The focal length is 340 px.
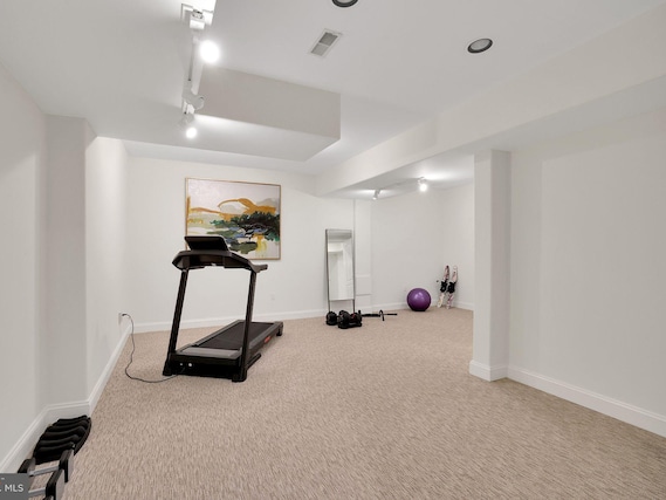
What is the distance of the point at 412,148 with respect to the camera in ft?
12.0

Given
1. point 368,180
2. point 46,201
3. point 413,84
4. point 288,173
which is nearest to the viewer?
point 46,201

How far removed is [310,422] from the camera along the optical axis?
2.30 metres

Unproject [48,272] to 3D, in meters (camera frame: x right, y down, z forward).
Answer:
(-1.89, 0.15, 2.20)

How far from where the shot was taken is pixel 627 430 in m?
2.27

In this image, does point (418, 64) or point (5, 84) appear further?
point (418, 64)

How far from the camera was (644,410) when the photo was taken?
7.57 ft

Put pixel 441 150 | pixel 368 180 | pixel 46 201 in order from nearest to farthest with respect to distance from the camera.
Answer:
pixel 46 201, pixel 441 150, pixel 368 180

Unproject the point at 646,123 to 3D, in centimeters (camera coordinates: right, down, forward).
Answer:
(207, -83, 233)

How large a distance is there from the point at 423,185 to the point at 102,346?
408 centimetres

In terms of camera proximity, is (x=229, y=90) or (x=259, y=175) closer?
(x=229, y=90)

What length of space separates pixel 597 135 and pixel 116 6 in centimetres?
306

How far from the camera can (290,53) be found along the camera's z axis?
2.32 meters

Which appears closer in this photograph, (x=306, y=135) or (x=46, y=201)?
(x=46, y=201)

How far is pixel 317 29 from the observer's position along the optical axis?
6.81 ft

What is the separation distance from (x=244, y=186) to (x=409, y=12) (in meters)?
3.71

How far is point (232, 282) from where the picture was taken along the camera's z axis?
16.8 feet

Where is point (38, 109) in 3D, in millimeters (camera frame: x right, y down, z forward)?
(-1846, -878, 2074)

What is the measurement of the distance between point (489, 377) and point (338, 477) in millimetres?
1882

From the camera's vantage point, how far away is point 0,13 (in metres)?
1.24

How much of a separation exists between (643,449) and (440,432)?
3.70 feet

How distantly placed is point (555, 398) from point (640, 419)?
1.70 ft

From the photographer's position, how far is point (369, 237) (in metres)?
6.25
